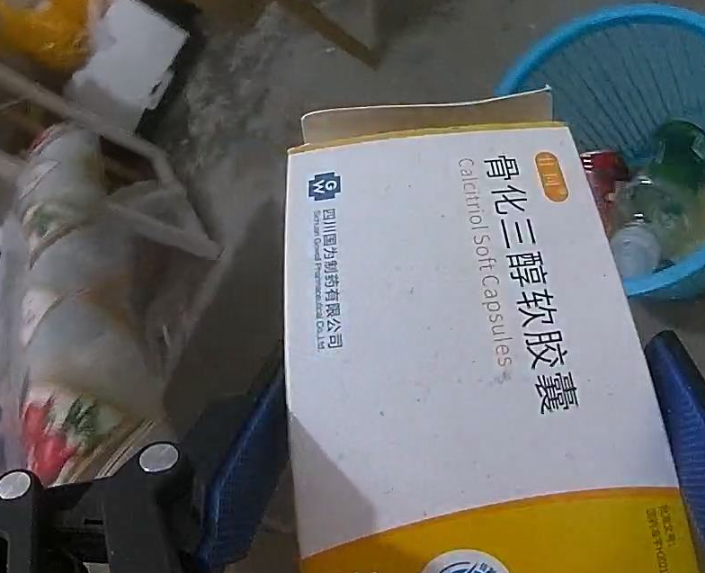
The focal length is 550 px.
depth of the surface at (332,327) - 10.8 cm.
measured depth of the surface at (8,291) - 50.2 cm.
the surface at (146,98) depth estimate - 159.3 cm.
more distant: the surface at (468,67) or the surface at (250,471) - The surface at (468,67).
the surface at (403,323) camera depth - 10.6 cm.
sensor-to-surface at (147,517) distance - 7.3 cm.
